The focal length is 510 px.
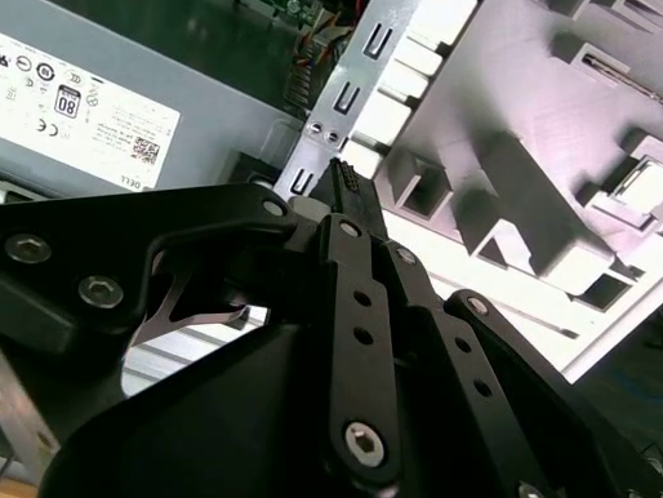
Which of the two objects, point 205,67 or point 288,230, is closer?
point 288,230

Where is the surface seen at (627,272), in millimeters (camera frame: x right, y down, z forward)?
(224, 18, 396)

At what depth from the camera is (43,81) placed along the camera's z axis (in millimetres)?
188

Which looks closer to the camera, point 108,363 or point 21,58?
point 108,363

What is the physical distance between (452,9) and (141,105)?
221mm

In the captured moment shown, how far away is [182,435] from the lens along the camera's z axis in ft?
0.21

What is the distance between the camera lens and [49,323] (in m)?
0.07

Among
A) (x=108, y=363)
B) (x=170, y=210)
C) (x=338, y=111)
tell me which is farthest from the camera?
(x=338, y=111)

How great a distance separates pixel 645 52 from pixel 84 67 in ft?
1.10

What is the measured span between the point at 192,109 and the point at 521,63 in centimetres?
23.8

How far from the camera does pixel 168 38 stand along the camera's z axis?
0.656ft

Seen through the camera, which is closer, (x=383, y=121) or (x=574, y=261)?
(x=574, y=261)

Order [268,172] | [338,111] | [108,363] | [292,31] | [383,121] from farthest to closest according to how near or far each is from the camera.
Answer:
[383,121] → [292,31] → [268,172] → [338,111] → [108,363]

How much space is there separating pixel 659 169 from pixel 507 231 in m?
0.11

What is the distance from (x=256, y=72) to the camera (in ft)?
0.71

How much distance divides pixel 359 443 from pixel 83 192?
7.53 inches

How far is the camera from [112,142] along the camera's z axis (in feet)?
0.67

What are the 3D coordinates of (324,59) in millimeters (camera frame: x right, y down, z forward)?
(-4, -92, 245)

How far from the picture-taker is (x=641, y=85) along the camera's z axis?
33.6 cm

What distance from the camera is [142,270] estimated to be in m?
0.08

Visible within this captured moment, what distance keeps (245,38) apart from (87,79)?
0.09m

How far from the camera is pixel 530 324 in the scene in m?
0.48

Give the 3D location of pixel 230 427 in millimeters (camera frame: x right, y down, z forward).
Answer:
(-13, 23, 67)
